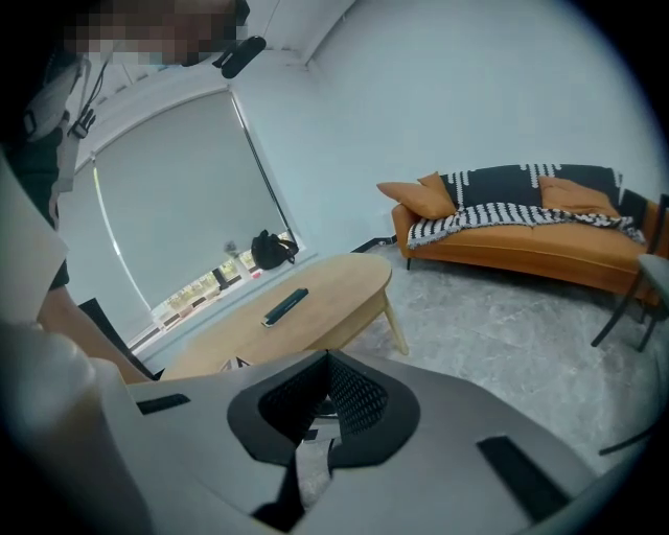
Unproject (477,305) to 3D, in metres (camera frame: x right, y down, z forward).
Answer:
(0.775, 0.189, 0.652)

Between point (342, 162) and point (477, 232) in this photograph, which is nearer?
point (477, 232)

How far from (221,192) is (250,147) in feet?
1.914

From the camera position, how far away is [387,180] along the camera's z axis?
5.053 ft

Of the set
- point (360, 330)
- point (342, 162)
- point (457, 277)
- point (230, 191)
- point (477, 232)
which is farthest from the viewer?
point (342, 162)

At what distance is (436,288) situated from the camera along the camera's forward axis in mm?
908

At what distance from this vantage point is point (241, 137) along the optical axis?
123.9 cm

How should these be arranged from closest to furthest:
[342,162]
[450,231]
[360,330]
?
[360,330] < [450,231] < [342,162]

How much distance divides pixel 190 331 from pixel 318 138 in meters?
2.324

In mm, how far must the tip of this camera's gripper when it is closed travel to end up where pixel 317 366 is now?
16

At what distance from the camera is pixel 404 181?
1398 mm

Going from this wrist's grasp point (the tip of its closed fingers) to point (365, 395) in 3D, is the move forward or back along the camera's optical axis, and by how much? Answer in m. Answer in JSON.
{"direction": "back", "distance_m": 0.037}

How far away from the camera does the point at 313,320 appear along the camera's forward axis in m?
0.392

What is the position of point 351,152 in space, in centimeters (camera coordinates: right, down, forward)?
(24.9, -143.0, 164.6)

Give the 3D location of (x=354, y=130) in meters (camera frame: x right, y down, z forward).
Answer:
(0.268, -1.585, 1.433)

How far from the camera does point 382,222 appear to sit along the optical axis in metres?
1.822

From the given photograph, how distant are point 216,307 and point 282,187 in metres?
1.260

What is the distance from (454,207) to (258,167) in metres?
1.827

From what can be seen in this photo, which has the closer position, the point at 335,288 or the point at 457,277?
the point at 335,288

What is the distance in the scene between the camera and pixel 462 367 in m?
0.457

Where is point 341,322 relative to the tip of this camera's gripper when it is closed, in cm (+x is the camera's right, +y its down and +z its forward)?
(3.0, 6.8, 24.6)

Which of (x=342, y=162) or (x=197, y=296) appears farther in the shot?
(x=342, y=162)

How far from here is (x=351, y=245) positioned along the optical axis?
187.6 centimetres

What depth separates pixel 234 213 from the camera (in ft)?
4.481

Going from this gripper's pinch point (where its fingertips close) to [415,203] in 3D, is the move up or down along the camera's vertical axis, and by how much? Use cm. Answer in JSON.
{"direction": "up", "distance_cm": 47.7}

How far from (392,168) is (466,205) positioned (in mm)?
826

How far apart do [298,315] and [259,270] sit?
4.050 feet
